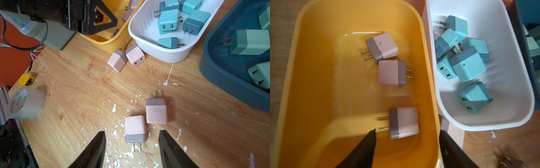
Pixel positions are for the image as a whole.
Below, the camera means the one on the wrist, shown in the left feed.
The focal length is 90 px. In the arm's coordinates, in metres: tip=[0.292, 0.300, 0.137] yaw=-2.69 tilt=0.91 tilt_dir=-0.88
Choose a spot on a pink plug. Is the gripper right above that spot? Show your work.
Pink plug: pixel (135, 128)
Going straight down, the gripper lands at: (149, 130)
Offset right in the picture: about -0.022 m
Offset up in the picture: about 0.004 m
Picture right, in the arm's axes = (cos(yaw), sin(yaw)) = (cos(-2.69), sin(-2.69)) = (-0.900, -0.436)
Picture up, in the arm's axes = (-sin(yaw), cos(yaw)) = (0.436, -0.900)
Move = offset right * picture right + offset up * picture up = -0.022 * (-0.900, -0.436) + 0.004 * (0.436, -0.900) = (0.022, 0.006) m
Target = tip + move = (0.292, 0.300) + (0.022, 0.006) = (0.314, 0.306) m
Length of the move = sqrt(0.022^2 + 0.006^2) = 0.023 m
Lined up (within 0.02 m)? 0.023 >= 0.02, so no
